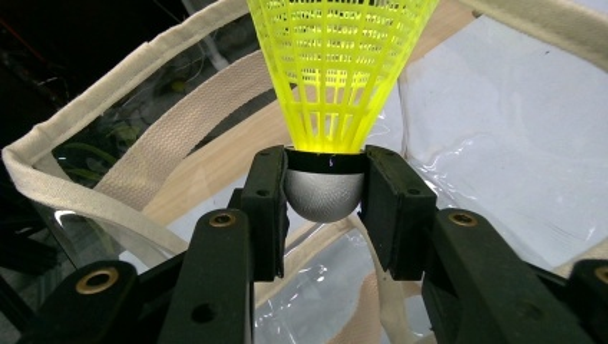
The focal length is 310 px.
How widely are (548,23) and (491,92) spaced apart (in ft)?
0.866

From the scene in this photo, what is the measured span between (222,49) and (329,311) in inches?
65.60

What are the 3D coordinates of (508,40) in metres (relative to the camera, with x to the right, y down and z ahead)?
(0.231, -0.149, 0.349)

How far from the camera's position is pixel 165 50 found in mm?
149

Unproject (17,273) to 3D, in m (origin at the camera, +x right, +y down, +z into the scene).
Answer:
(-1.036, 0.365, 1.119)

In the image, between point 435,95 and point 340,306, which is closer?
point 340,306

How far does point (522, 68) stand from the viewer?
0.324 meters

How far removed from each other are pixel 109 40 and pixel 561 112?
5.026 feet

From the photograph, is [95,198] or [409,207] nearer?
[409,207]

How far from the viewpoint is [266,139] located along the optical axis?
0.370 m

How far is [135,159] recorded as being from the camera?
0.160 meters

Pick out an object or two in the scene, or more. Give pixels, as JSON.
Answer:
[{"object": "yellow shuttlecock", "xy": [337, 70]}]

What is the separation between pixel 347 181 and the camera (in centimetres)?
9.4

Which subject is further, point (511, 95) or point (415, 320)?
point (511, 95)

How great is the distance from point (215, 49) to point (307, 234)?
5.101 ft

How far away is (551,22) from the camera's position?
85 mm

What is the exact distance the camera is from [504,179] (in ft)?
0.866

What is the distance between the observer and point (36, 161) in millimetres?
126
